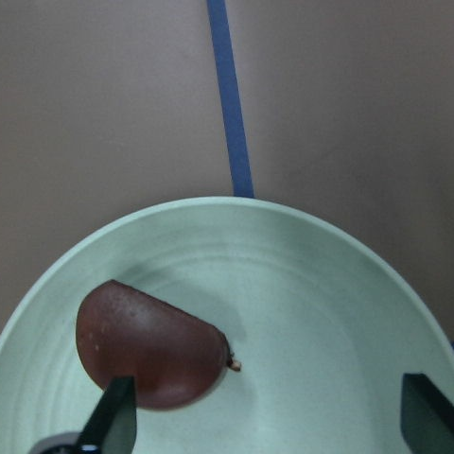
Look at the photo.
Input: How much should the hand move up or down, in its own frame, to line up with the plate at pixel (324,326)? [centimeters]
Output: up 1.0 cm
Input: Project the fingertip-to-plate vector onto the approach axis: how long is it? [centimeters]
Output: approx. 3.5 cm
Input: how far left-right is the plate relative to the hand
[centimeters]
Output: right 2.9 cm
